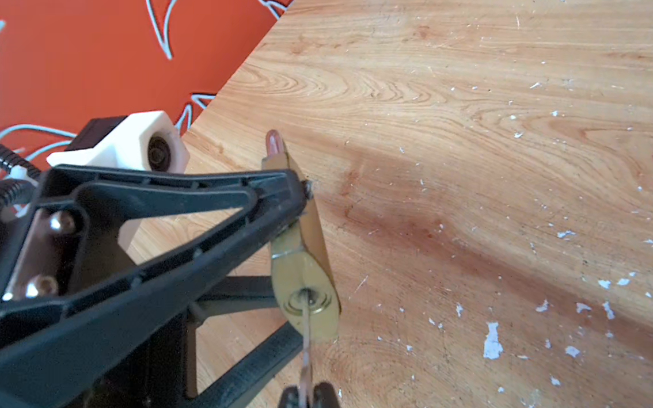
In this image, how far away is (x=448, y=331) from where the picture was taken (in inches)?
9.56

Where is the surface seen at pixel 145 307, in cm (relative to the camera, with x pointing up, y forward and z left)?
(-2.3, 9.0, 4.3)

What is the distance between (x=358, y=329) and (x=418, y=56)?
0.859 feet

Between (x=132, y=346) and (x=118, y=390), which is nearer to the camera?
(x=132, y=346)

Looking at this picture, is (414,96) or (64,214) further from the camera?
(414,96)

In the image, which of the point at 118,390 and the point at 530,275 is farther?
the point at 530,275

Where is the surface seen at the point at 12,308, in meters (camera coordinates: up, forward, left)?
(-0.021, 0.083, 0.069)

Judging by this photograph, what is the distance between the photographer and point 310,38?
1.717ft

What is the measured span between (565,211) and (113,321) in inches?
9.95

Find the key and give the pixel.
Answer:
(305, 357)

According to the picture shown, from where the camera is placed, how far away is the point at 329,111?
418 mm

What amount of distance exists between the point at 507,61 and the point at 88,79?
0.510m

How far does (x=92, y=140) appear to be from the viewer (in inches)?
6.87

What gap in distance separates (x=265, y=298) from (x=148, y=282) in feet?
0.230

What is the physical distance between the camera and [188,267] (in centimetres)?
9.4

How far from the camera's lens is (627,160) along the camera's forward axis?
9.63 inches

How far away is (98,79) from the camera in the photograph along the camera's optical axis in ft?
1.683

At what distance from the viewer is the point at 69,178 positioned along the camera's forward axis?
0.118m
